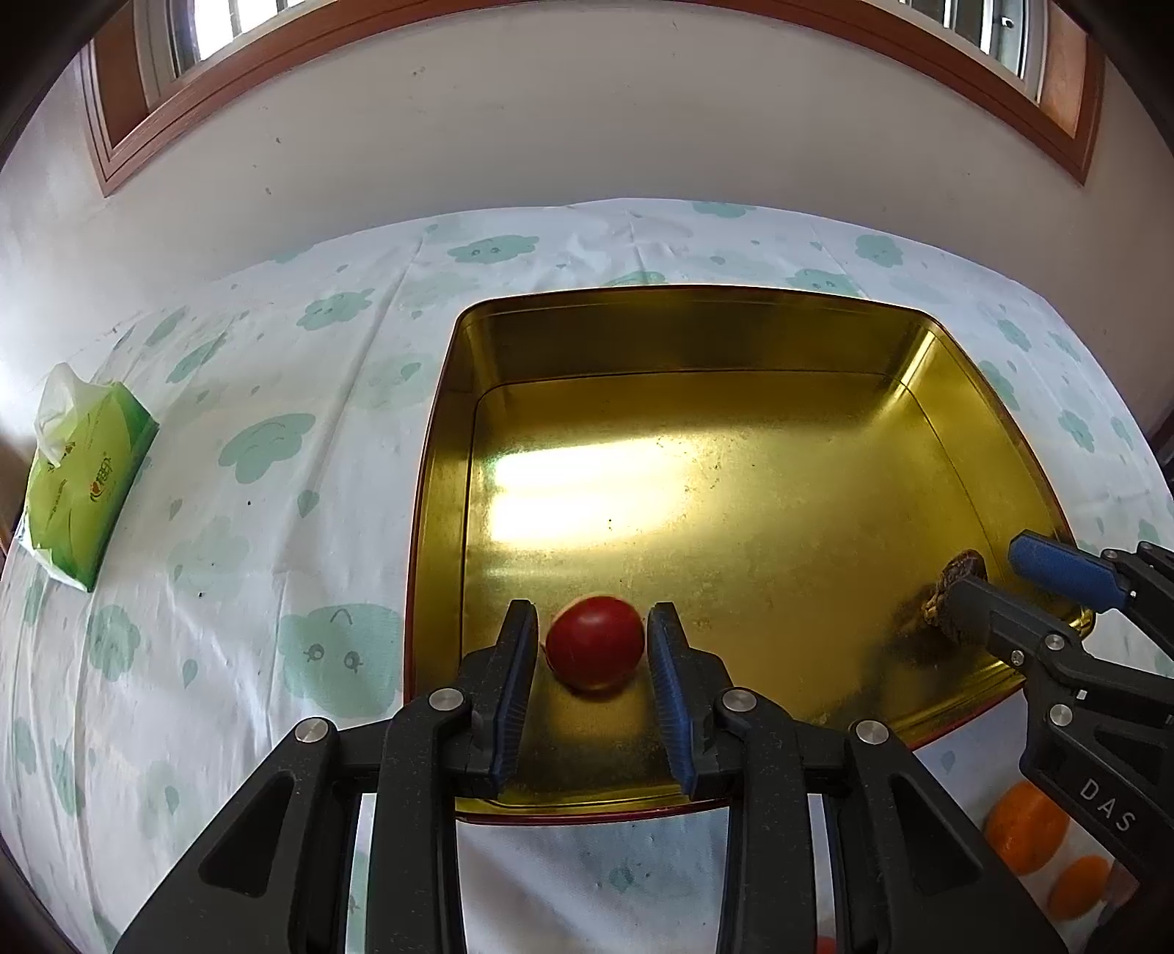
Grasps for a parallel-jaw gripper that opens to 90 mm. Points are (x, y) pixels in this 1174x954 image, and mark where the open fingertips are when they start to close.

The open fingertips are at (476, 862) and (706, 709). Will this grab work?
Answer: Yes

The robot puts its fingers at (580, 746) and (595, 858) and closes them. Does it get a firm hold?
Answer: Yes

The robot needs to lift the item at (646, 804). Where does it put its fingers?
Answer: [[601, 755], [609, 847]]

